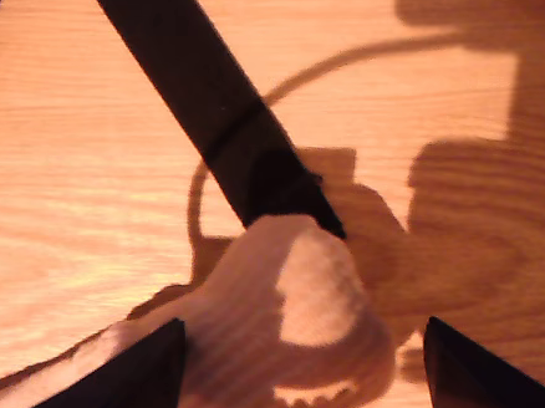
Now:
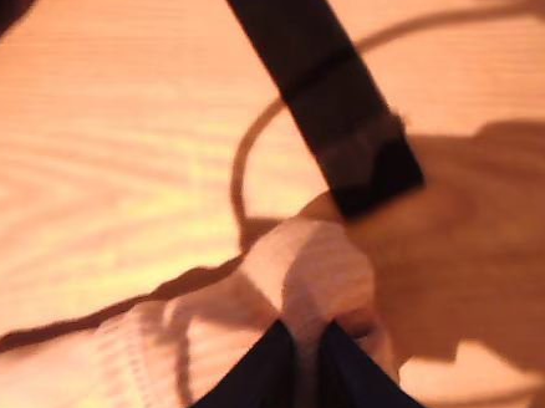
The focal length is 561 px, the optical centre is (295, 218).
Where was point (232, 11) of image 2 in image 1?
[153, 83]
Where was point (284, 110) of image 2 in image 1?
[208, 173]
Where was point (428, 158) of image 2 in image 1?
[347, 215]
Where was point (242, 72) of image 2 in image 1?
[165, 141]
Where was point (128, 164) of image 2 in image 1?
[54, 235]
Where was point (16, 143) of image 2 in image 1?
out of view
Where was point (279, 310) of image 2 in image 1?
moved
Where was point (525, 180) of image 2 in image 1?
[440, 234]
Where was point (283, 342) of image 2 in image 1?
on the gripper
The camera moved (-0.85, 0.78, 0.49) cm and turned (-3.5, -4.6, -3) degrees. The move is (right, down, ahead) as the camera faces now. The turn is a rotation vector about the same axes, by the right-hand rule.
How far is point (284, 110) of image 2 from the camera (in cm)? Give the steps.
Same point in image 1: (208, 173)
Lens distortion: small
With the camera's turn undone = (208, 173) rotated by (3.5, 4.6, 3) degrees = (257, 136)
Shift in x = 257 - 284 = -27 px
Pixels from centre = 257 - 295 = -38 px
Depth = (focal length × move right - pixels from centre × move ahead) / shift = (561 × (-0.85) - (-38) × 0.49) / (-27) = (-476.85 - (-18.62)) / (-27) = -458.23 / (-27) = 17.0 cm
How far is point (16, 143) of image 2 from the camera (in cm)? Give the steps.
Same point in image 1: out of view, so can't triangulate
Depth ≈ 19.1 cm
